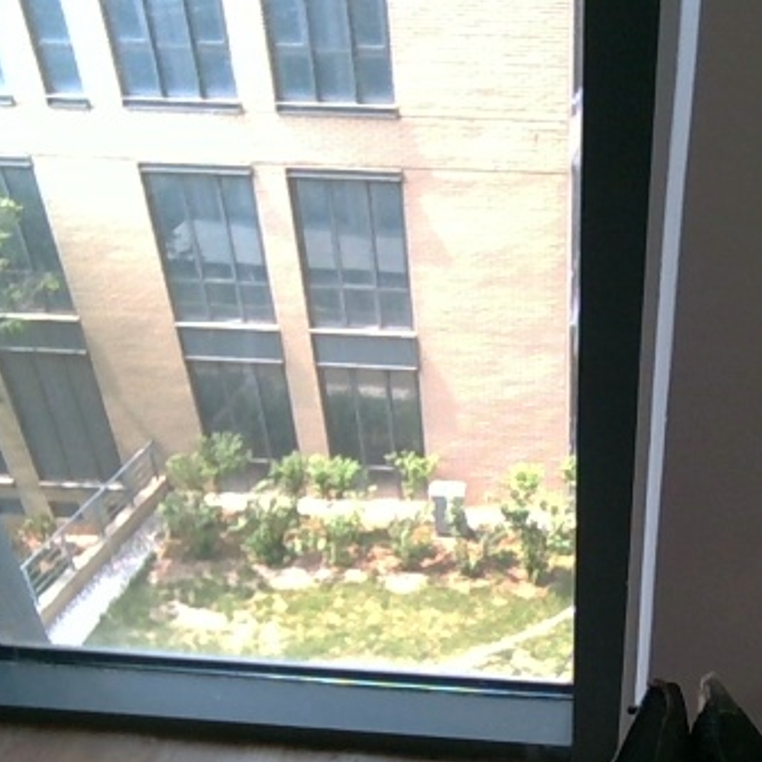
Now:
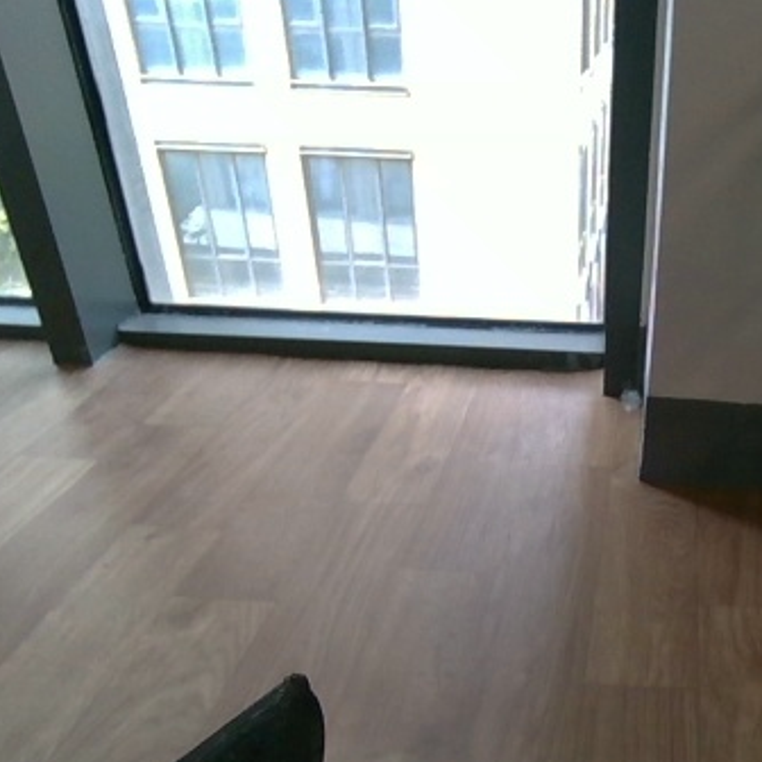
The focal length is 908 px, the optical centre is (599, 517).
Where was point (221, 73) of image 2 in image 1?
[212, 95]
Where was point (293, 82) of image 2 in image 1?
[285, 104]
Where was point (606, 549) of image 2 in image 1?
hidden
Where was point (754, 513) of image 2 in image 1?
hidden
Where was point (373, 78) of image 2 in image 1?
[364, 100]
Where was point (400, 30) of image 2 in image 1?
[391, 53]
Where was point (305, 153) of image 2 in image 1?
[296, 173]
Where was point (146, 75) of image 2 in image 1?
[137, 97]
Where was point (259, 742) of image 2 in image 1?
on the gripper
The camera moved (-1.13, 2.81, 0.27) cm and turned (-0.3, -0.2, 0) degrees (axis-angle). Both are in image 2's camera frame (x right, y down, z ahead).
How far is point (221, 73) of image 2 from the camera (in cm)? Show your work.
Match in image 1: (212, 95)
Lens distortion: small
Corrected for the turn = (212, 95) rotated by (0.3, 0.2, 0) degrees = (215, 90)
Parallax in y = 90 - 73 = 17 px
Pixels from centre = 90 - 517 = -427 px
Depth = (focal length * move down - pixels from centre * move ahead) / parallax = (908 * 2.81 - (-427) * 0.27) / 17 = (2551.48 - (-115.29)) / 17 = 2666.77 / 17 = 156.9 cm
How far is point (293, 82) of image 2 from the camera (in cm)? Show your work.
Match in image 1: (285, 104)
Lens distortion: small
Corrected for the turn = (285, 104) rotated by (0.3, 0.2, 0) degrees = (288, 99)
Parallax in y = 99 - 82 = 17 px
Pixels from centre = 99 - 517 = -418 px
Depth = (focal length * move down - pixels from centre * move ahead) / parallax = (908 * 2.81 - (-418) * 0.27) / 17 = (2551.48 - (-112.86)) / 17 = 2664.34 / 17 = 156.7 cm
